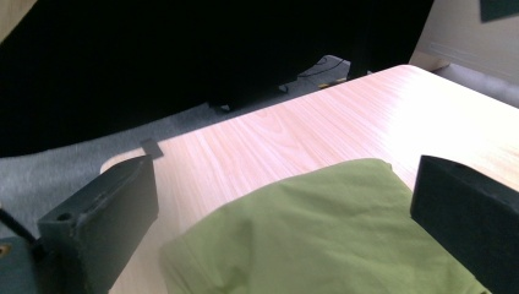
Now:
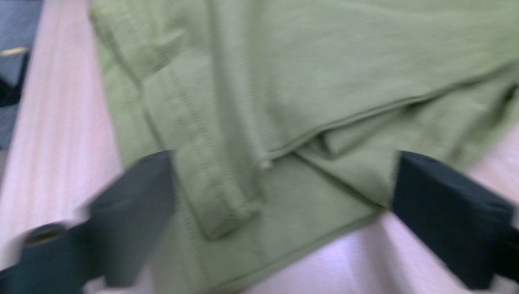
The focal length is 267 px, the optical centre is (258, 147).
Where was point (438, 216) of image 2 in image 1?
on the gripper
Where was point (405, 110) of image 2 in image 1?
out of view
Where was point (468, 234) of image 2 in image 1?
on the gripper
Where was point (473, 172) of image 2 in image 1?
out of view
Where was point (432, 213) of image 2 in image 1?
on the gripper
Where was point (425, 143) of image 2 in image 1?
out of view
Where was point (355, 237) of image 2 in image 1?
out of view
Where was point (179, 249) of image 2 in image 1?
out of view
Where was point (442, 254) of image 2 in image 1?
on the gripper
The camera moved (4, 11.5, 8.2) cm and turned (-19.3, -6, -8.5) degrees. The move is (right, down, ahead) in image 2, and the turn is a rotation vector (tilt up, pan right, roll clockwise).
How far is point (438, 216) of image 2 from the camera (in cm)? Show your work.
In image 1: it moves with the camera, so can't triangulate
Estimated depth ~ 7.0 cm
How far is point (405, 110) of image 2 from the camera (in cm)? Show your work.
In image 1: out of view, so can't triangulate
Estimated depth ~ 12.6 cm
